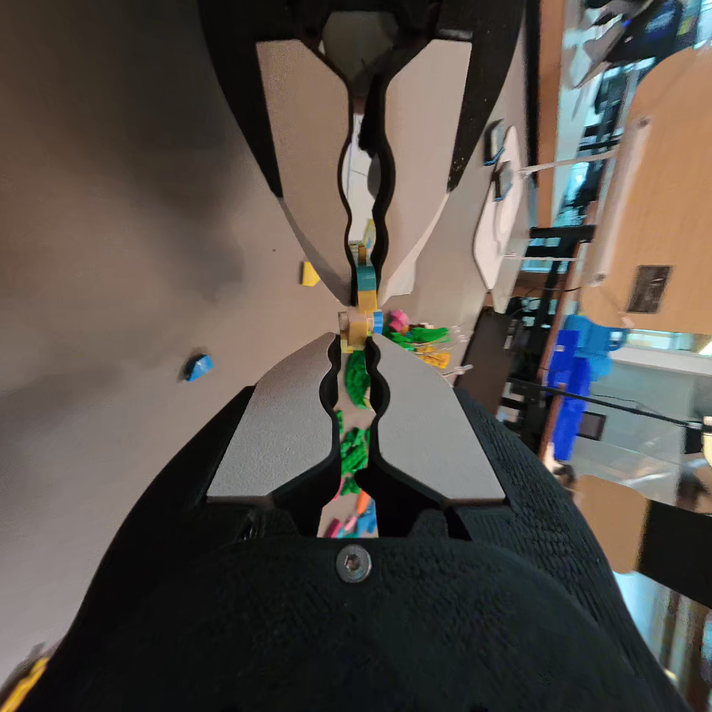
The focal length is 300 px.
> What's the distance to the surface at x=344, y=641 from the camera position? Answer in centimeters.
4.2
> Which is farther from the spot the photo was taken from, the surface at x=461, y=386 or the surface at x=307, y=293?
surface at x=461, y=386
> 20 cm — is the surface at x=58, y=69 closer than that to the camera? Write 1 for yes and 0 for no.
1
